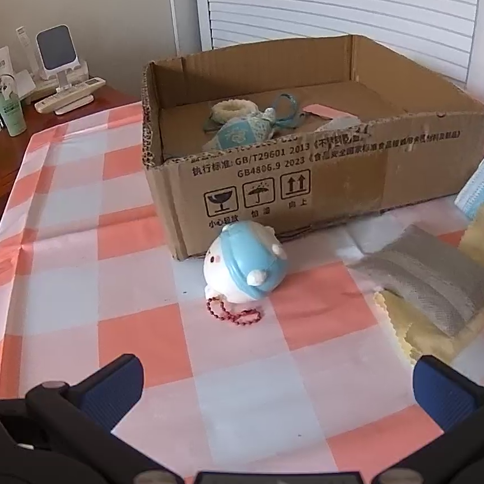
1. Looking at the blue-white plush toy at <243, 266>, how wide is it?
About 4.8 cm, judging by the image.
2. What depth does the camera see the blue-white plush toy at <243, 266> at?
It's roughly 22.7 cm from the lens.
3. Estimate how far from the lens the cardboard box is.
Looks like 27.0 cm.
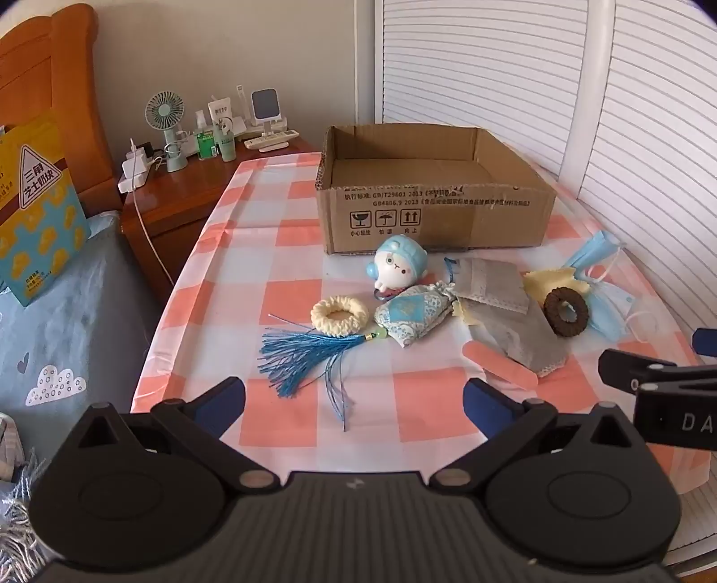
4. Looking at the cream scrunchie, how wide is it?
About 4.7 cm, judging by the image.
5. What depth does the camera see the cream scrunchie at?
It's roughly 26.8 cm from the lens.
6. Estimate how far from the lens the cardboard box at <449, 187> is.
Looks like 29.3 cm.
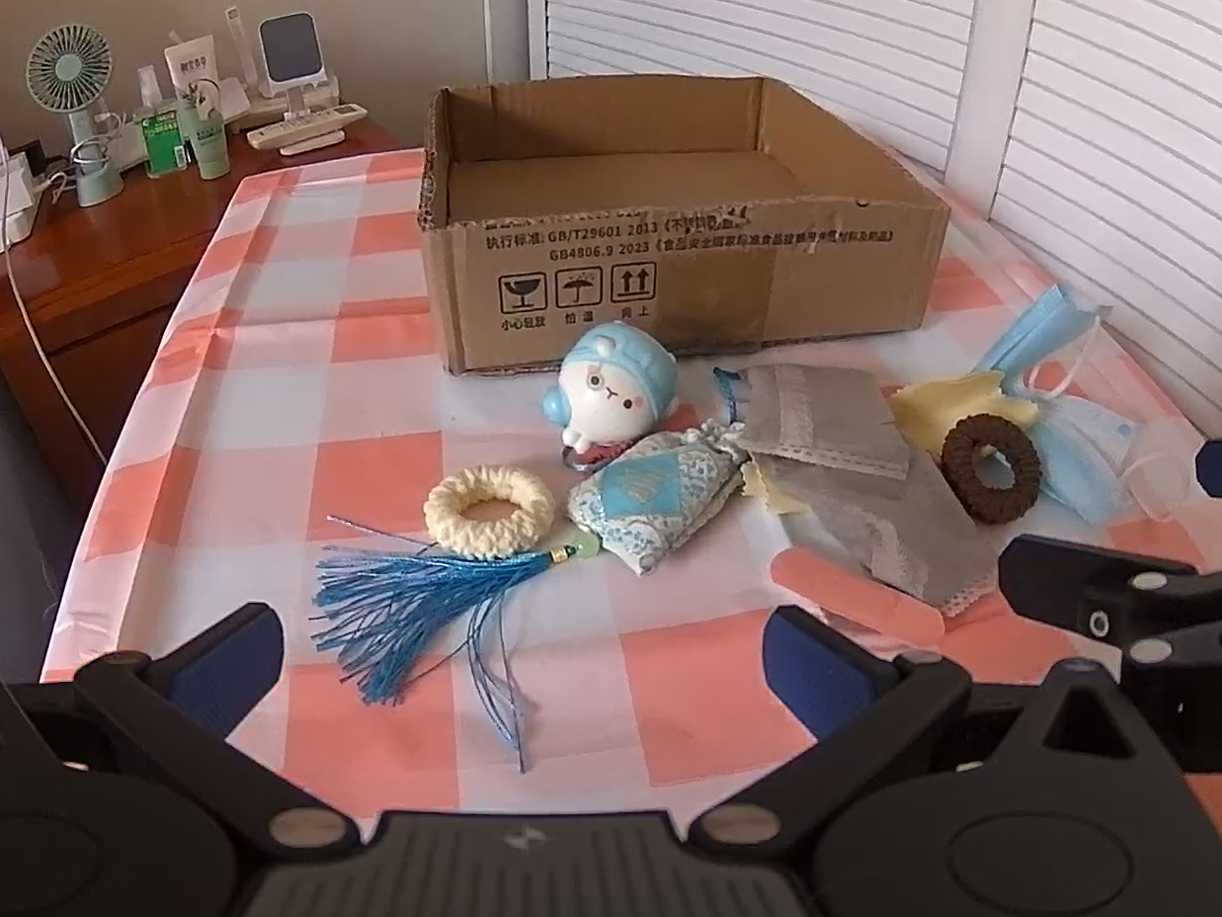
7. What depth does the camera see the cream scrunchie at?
It's roughly 26.0 cm from the lens.
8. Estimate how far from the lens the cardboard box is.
Looks like 29.6 cm.
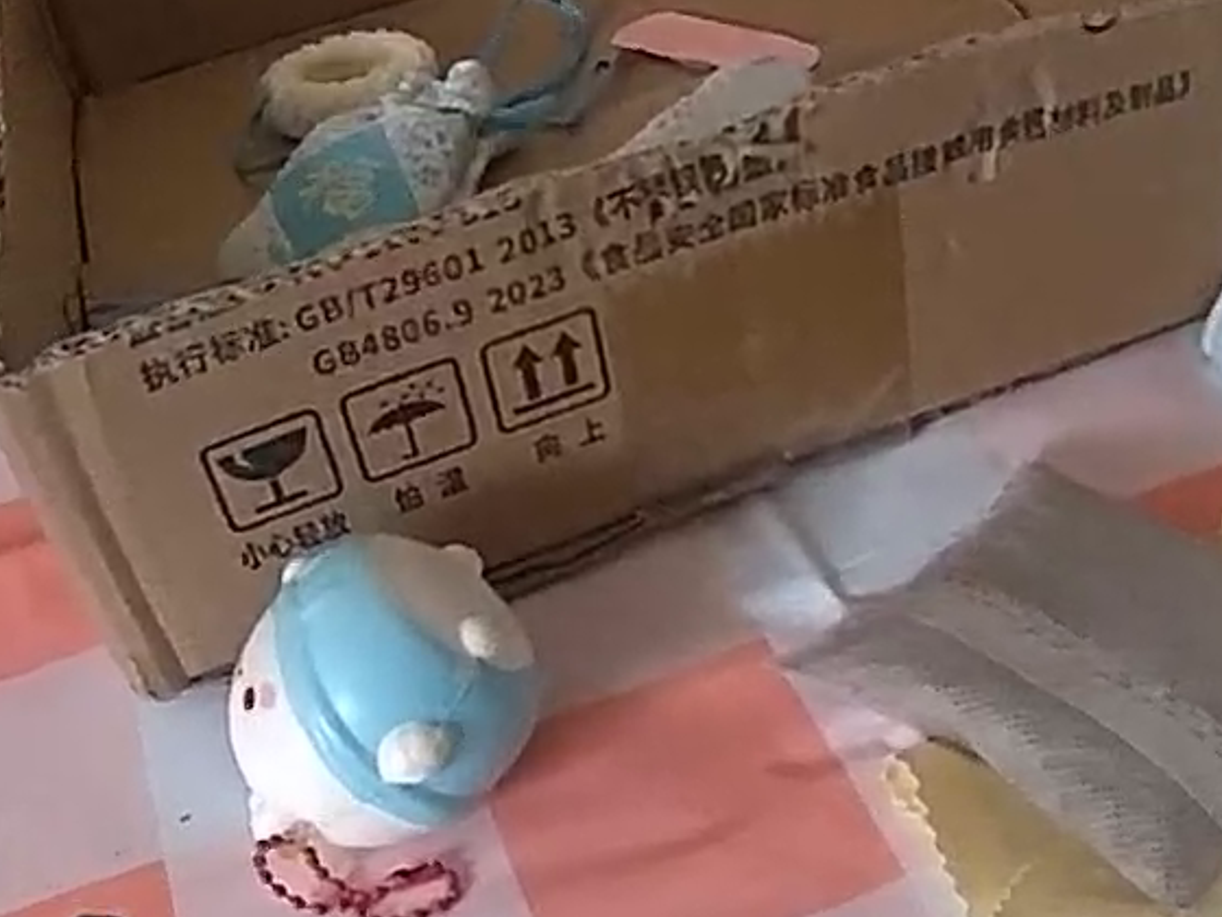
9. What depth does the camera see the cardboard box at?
It's roughly 27.6 cm from the lens.
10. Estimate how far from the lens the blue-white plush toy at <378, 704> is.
Looks like 23.3 cm.
